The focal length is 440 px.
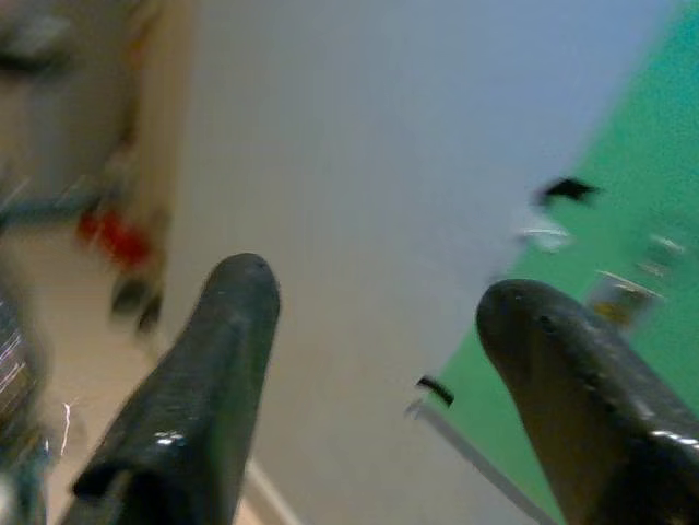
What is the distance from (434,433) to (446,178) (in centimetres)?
32.5

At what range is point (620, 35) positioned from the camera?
370 mm

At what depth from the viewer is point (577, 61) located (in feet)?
1.297

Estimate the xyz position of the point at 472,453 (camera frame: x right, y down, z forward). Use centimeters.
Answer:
(14.9, 23.3, 53.9)

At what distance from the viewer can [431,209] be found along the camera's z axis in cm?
52.4

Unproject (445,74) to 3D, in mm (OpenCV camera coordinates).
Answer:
(105, -201, 485)

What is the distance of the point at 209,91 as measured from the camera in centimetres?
83.3

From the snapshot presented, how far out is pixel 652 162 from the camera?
364 millimetres

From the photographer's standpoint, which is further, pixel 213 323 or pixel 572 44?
pixel 572 44

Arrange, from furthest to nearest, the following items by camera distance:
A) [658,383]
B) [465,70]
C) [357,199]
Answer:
[357,199]
[465,70]
[658,383]

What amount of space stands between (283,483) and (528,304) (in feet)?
3.008

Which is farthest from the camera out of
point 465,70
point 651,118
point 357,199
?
point 357,199

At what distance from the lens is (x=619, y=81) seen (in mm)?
374

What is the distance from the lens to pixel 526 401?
0.086 m

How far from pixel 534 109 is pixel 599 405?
0.422m

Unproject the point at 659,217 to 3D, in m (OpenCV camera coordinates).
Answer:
(0.255, -0.035, 0.366)

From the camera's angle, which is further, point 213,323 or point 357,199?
point 357,199

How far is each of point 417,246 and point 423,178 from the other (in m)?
0.082

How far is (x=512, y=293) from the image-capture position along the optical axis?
0.089 metres

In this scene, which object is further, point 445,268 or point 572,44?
point 445,268

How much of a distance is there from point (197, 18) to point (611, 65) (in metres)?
0.737

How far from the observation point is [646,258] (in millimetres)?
376

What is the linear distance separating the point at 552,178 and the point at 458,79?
5.85 inches
